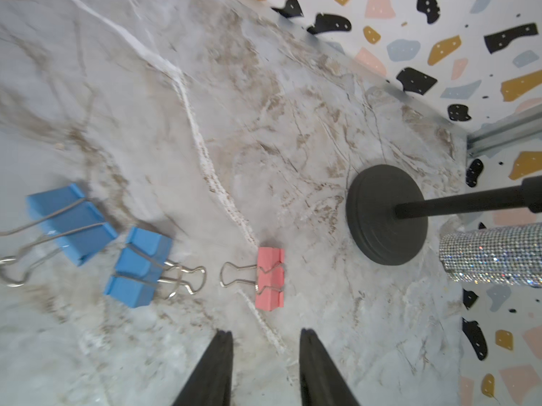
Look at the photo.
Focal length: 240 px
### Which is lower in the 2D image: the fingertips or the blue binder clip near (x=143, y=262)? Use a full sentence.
The fingertips are lower in the 2D image.

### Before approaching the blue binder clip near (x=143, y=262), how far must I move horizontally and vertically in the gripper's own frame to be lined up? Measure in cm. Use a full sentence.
It's 9.2 cm left and 2.7 cm down in the gripper's frame.

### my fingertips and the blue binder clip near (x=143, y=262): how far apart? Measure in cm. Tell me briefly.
About 12.4 cm straight-line.

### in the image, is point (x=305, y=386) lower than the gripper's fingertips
Yes.

